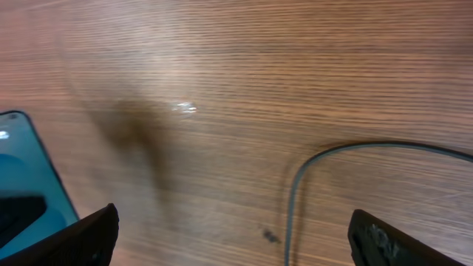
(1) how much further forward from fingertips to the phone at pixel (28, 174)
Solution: approx. 8.0 cm
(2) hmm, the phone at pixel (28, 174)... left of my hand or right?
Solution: left
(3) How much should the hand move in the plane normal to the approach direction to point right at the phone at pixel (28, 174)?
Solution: 15.9 cm left; 3.4 cm down
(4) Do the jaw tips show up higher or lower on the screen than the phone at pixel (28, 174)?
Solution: lower
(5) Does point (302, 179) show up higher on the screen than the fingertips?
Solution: yes
